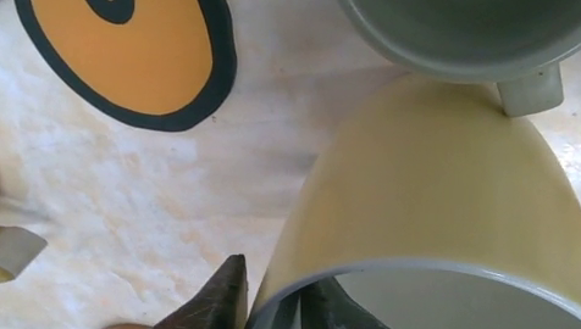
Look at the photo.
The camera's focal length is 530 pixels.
distance camera to the surface at (214, 265) (mm) = 259
d(the surface at (110, 48), the surface at (347, 82)) (mm) = 90
measured depth of the surface at (110, 48) (mm) = 199
camera depth of the surface at (388, 76) (mm) = 181
distance from camera to the surface at (320, 269) (mm) = 99
farther item, the surface at (327, 230) vs the surface at (347, 82) = surface at (347, 82)
